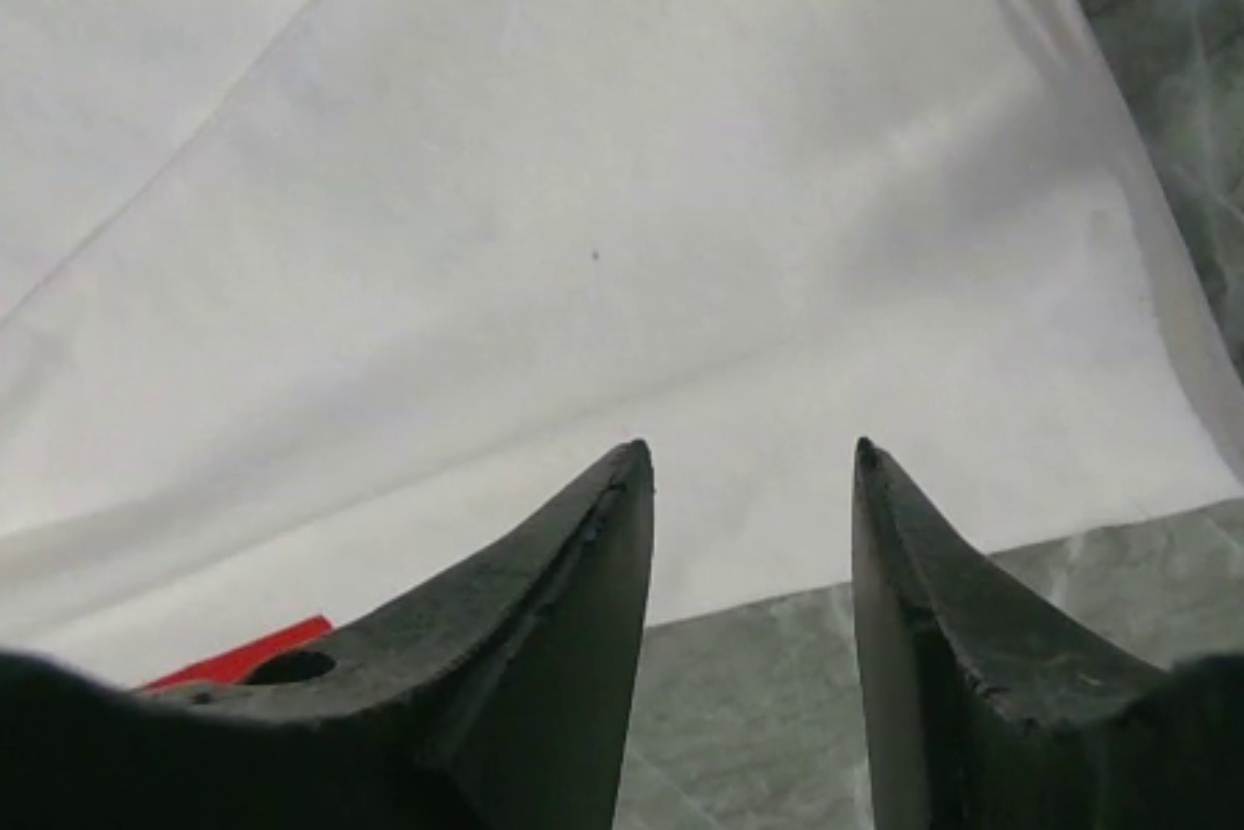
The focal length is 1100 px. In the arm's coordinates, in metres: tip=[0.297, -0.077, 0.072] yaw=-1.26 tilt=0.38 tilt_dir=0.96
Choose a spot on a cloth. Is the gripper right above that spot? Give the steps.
Cloth: pixel (427, 87)
Going straight down, the gripper lands at: (840, 254)
Error right in the picture ~ -0.077 m
Error up in the picture ~ 0.026 m
Picture right, in the arm's axes = (cos(yaw), sin(yaw)) = (cos(-1.26), sin(-1.26)) = (0.306, -0.952)
Picture up, in the arm's axes = (-sin(yaw), cos(yaw)) = (0.952, 0.306)
Move = error right * picture right + error up * picture up = -0.077 * (0.306, -0.952) + 0.026 * (0.952, 0.306) = (0.001, 0.081) m
Target = tip + move = (0.297, -0.077) + (0.001, 0.081) = (0.298, 0.004) m
Distance to move = sqrt(0.001**2 + 0.081**2) = 0.081 m
Lined up (within 0.02 m)? 0.081 >= 0.02, so no
